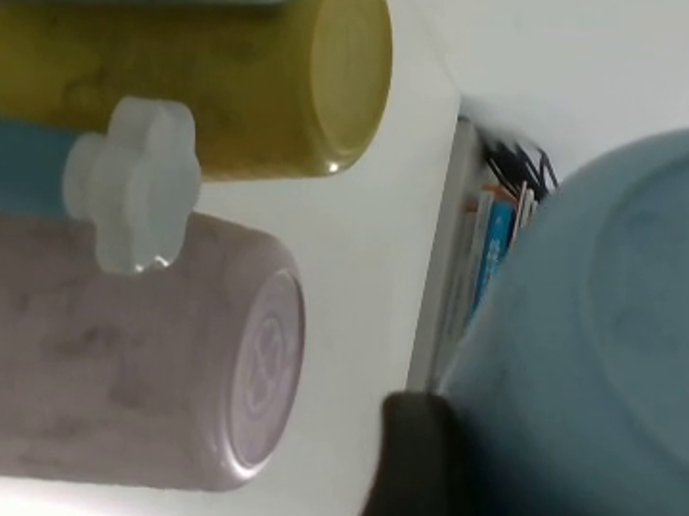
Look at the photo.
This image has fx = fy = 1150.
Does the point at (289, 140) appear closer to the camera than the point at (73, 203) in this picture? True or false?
false
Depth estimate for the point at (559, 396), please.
10.5 cm
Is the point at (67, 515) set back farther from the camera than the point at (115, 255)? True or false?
true
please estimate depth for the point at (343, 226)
80.8 cm
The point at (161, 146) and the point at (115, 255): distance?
2.1 cm
